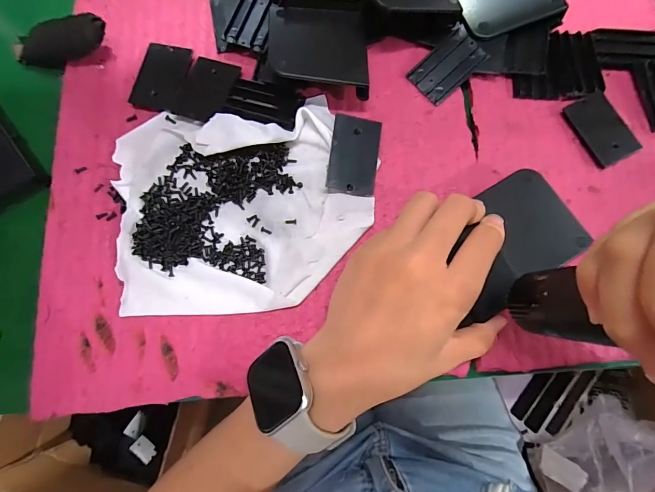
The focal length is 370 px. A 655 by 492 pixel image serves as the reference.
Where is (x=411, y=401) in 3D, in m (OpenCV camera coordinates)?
(0.107, 0.197, 0.470)

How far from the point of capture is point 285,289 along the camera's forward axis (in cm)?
25.5

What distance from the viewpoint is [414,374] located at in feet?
0.65

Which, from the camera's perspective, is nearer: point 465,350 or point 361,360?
point 361,360

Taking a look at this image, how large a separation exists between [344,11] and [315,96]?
66 mm

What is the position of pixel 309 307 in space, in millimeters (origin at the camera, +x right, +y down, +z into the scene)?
(-13, 43, 259)

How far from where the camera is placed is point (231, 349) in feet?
0.83

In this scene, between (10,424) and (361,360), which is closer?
(361,360)

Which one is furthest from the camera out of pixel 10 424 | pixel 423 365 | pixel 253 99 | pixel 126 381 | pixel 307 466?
pixel 10 424

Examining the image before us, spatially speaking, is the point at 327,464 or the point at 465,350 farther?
the point at 327,464

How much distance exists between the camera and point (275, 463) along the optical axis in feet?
0.73

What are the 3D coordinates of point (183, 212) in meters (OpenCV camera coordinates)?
(-0.102, -0.024, 0.262)

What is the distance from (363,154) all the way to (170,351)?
0.642ft

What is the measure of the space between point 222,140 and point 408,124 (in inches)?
5.52

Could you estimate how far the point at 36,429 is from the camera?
2.583ft

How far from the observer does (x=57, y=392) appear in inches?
9.68

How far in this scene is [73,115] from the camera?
27.9 cm

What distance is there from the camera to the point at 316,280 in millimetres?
261

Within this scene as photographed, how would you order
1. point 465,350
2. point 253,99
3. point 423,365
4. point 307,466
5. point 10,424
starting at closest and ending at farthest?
point 423,365 < point 465,350 < point 253,99 < point 307,466 < point 10,424

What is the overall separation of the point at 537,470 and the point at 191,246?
2.529ft

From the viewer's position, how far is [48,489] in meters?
0.75

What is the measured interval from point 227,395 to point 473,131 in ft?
0.87

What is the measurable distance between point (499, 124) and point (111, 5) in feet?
1.07
